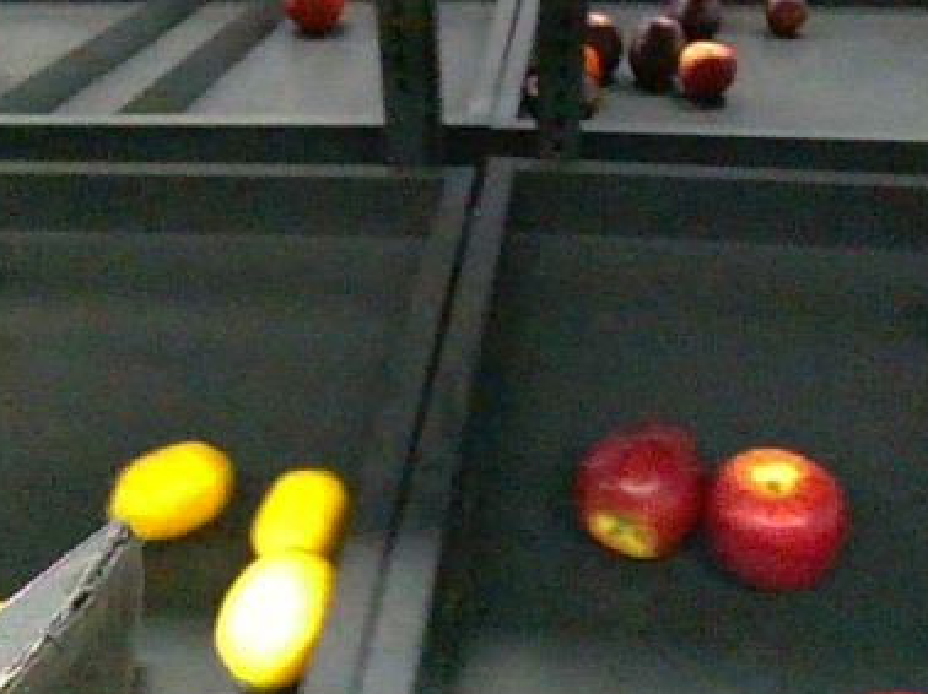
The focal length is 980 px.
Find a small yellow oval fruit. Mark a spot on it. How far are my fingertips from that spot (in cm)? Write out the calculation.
Where the fingertips would meet: at (539, 564), depth: about 10.0 cm
Small yellow oval fruit: at (170, 491), depth: about 64.5 cm
Forward = object depth - fingertip depth = 64.5 - 10.0 = 54.5 cm
Right of the fingertips: about -20.1 cm
Down from the fingertips: about 7.4 cm
Straight-line distance = sqrt(forward^2 + right^2 + down^2) = sqrt(54.5^2 + (-20.1)^2 + 7.4^2) = 58.6 cm
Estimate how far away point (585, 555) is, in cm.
63.3
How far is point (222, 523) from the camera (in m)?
0.67
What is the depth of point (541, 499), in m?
0.68
